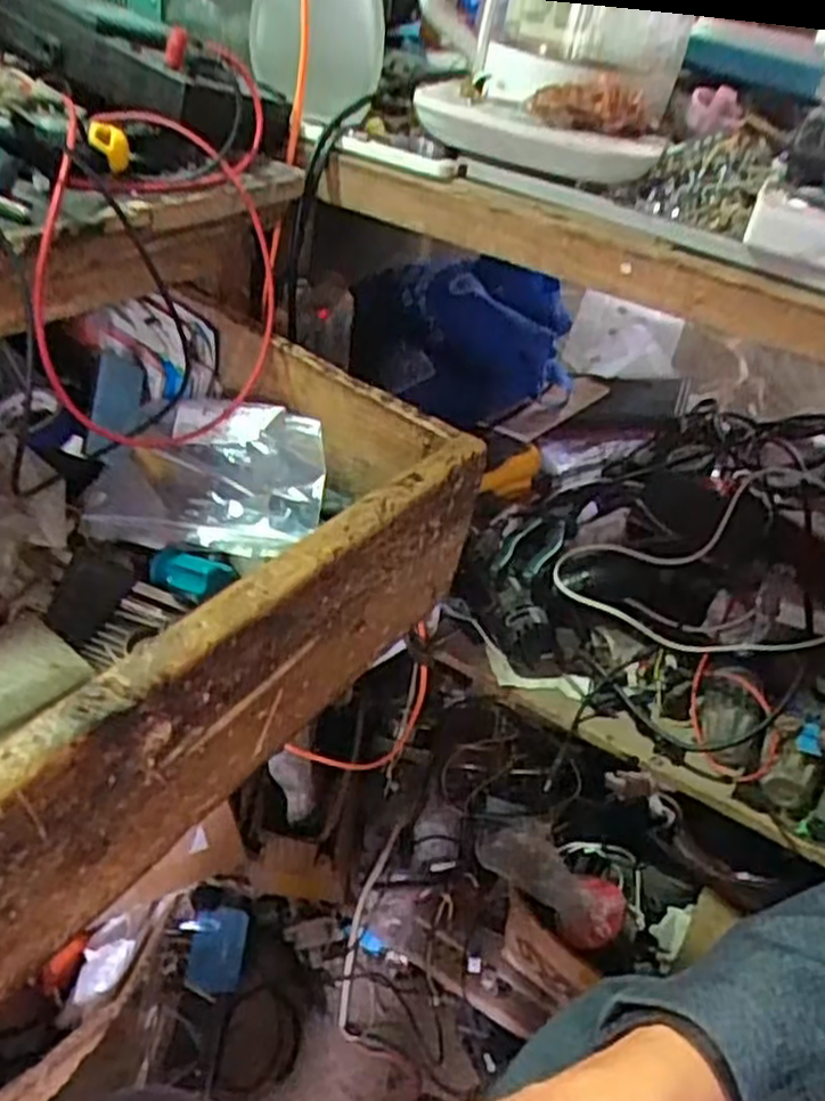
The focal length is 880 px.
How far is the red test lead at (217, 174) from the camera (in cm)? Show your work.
Opposite edges: (137, 109), (167, 448)
Physical size ≈ 19.7 cm
Size in the image = √((167 - 137)² + (448 - 109)²) = 340 px
Distance from the camera = focal length · physical size / size in the image = 880 · 19.7 / 340 = 51.0 cm
